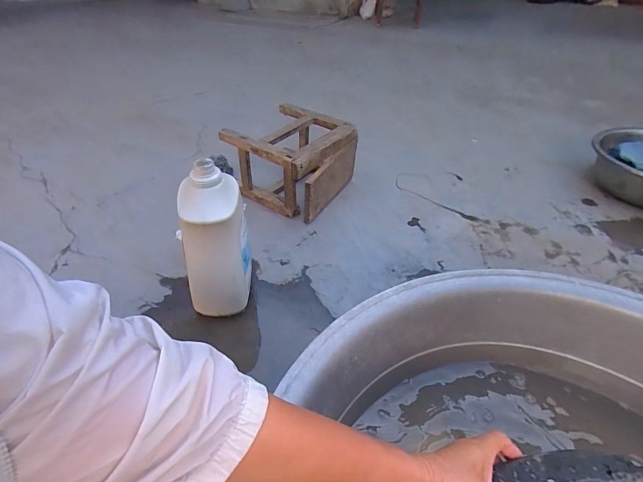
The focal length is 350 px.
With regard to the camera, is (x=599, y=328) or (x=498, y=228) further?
(x=498, y=228)

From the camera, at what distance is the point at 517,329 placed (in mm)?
590

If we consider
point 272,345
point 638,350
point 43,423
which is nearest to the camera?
point 43,423

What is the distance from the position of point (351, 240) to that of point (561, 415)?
562mm

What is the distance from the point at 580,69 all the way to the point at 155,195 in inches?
86.58

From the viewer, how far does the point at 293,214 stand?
3.328ft

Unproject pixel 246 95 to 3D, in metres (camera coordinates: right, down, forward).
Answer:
(-0.347, -0.664, 1.600)

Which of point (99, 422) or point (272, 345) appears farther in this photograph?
point (272, 345)

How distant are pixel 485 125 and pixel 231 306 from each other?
1.312m

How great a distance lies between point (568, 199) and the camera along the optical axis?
1115 millimetres

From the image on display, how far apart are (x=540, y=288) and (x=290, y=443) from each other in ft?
1.549

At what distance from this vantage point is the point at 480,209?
1.056m

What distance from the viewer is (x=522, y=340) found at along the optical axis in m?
0.596

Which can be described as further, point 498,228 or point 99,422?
point 498,228

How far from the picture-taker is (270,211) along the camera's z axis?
3.371 feet

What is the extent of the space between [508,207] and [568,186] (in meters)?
0.271

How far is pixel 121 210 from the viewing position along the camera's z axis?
100.5 centimetres

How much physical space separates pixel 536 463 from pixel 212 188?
569 mm

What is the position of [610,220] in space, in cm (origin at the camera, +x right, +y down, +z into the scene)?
(81.6, -5.9, 105.5)

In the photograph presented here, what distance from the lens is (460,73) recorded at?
6.041 feet

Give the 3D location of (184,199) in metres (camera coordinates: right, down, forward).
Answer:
(-0.238, -0.072, 0.598)

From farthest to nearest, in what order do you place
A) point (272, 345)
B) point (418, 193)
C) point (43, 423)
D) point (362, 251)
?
1. point (418, 193)
2. point (362, 251)
3. point (272, 345)
4. point (43, 423)

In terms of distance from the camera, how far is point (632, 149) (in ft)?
3.580
